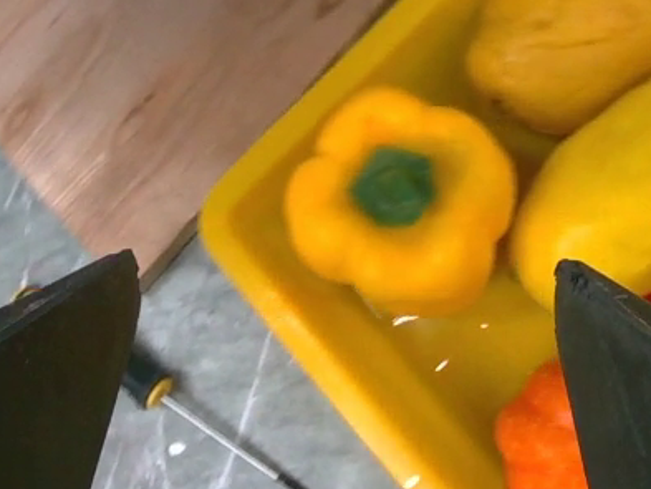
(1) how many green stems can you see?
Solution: just one
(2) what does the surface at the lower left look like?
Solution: it's a grey surface with pale scratches and streaks on it.
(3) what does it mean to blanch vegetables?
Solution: boil briefly, then chill in ice water
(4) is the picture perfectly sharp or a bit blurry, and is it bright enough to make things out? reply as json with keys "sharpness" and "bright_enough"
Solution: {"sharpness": "a bit blurry", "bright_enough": true}
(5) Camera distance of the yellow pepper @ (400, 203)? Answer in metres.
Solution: 0.224m from the camera.
